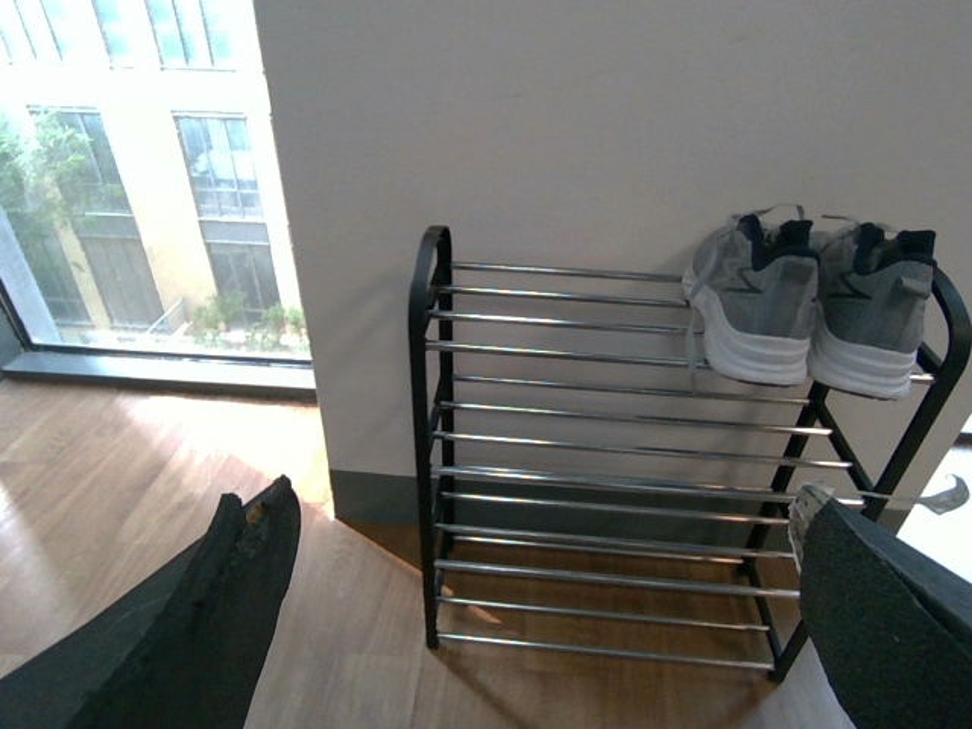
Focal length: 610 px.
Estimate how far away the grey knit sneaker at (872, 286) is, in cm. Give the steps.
Actual span ≈ 13.5 cm
Endpoints: (867, 395), (876, 226)
Span in the image = sqrt((876 - 867)^2 + (395 - 226)^2) = 169 px
Depth = focal length * actual span / span in the image = 610 * 13.5 / 169 = 48.7 cm
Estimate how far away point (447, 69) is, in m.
0.585
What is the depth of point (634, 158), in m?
0.616
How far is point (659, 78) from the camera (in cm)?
57.5
